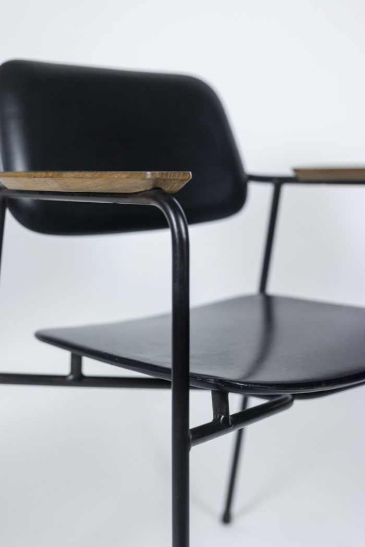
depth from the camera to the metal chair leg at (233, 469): 7.2 ft.
